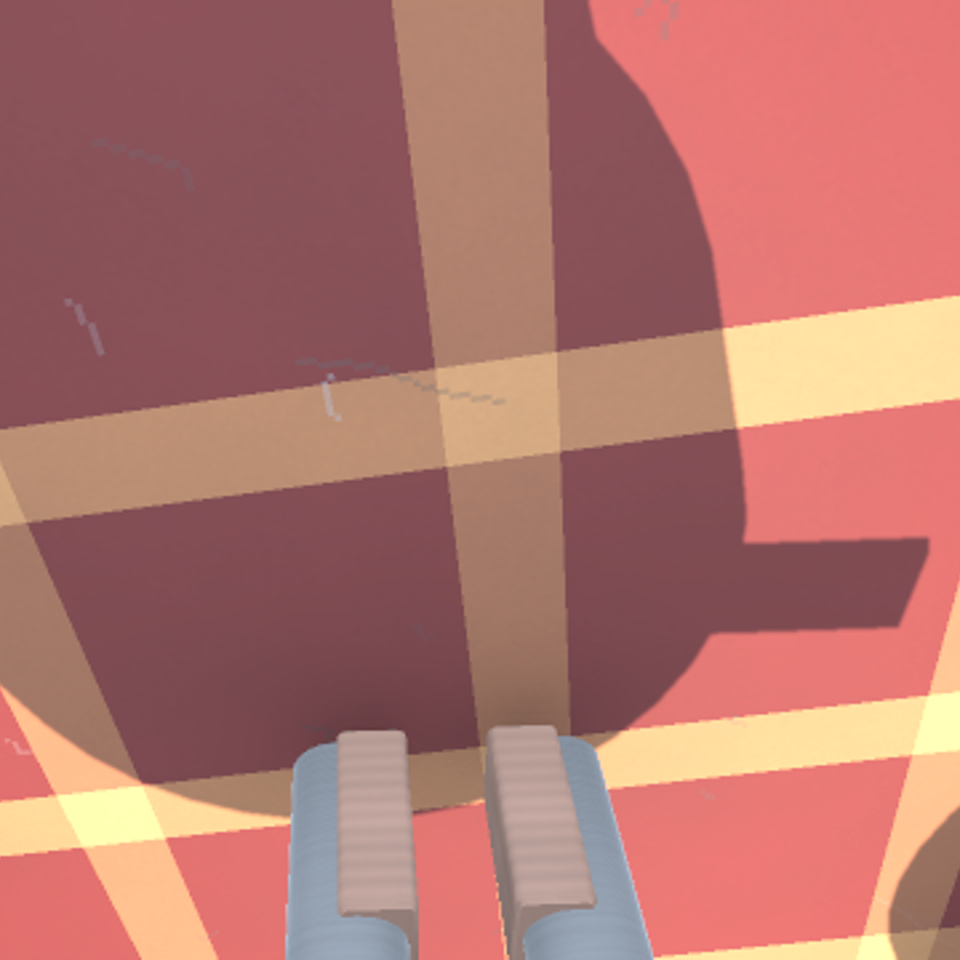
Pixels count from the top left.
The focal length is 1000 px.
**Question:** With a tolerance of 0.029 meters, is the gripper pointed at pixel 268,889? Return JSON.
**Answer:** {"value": false}

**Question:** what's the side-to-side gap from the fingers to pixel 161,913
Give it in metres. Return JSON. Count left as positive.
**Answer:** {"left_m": 0.040}

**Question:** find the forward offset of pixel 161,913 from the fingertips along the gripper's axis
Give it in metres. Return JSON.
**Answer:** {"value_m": 0.005}

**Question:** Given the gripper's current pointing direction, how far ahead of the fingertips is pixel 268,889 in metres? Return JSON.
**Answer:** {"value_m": 0.005}

